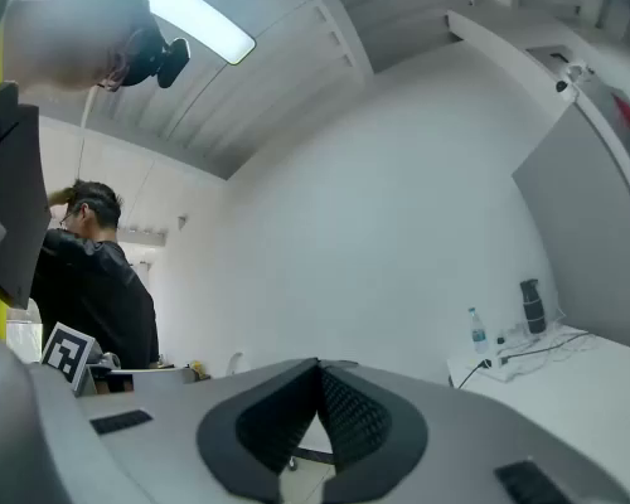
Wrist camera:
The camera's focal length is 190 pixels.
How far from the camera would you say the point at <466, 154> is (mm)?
828 mm
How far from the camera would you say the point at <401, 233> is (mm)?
975 mm
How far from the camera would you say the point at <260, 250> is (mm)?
1523 mm
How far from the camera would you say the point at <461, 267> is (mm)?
792 mm
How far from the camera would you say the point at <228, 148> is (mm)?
1782 mm
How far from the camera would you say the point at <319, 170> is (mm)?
1323 mm
